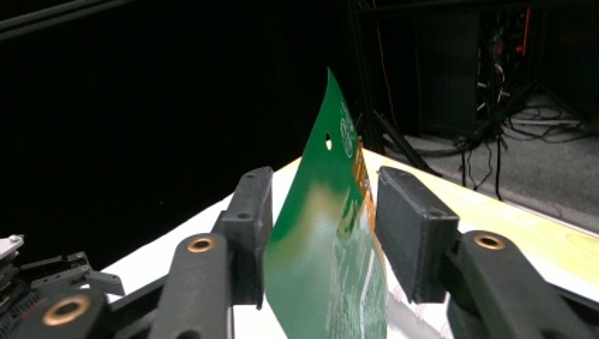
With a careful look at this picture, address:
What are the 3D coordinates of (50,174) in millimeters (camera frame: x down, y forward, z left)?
(17, 970, 793)

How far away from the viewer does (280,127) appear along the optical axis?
1.43 meters

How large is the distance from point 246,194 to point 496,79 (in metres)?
1.90

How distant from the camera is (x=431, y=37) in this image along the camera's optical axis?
143.4 cm

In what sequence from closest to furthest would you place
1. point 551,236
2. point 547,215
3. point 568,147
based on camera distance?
point 551,236 < point 547,215 < point 568,147

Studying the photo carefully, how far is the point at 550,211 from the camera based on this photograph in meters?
1.17

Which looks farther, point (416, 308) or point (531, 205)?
point (531, 205)

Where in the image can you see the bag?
[321,276]

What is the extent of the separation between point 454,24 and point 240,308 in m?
1.49

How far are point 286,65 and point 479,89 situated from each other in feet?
3.24

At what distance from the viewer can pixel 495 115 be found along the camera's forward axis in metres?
1.58

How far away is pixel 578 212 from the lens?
44.91 inches

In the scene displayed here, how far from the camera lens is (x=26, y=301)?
0.29 meters

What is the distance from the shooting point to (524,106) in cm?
178.0

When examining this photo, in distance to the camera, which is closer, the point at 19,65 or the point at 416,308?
the point at 416,308

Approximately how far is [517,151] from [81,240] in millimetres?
1934

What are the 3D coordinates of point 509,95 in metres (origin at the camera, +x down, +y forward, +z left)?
(-0.414, 1.709, -1.179)

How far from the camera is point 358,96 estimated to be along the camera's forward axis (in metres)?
1.41
